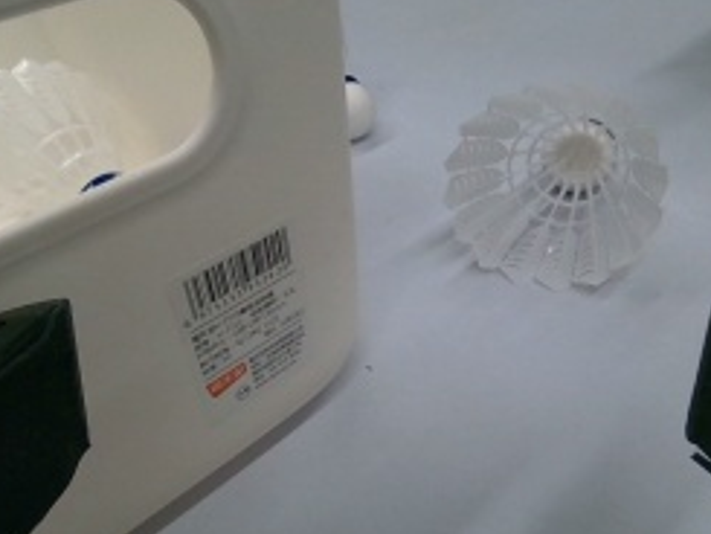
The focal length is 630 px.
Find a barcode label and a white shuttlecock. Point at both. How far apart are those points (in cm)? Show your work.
Barcode label: at (259, 262), depth ≈ 13.1 cm
White shuttlecock: at (558, 222), depth ≈ 20.2 cm
Difference across the image ≈ 8.9 cm
Depth difference = 20.2 − 13.1 = 7.1 cm
Total distance = √(difference across the image² + depth difference²) = √(8.9² + 7.1²) = 11.4 cm
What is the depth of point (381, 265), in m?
0.221
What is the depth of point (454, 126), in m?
0.299
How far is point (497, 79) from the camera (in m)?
0.335
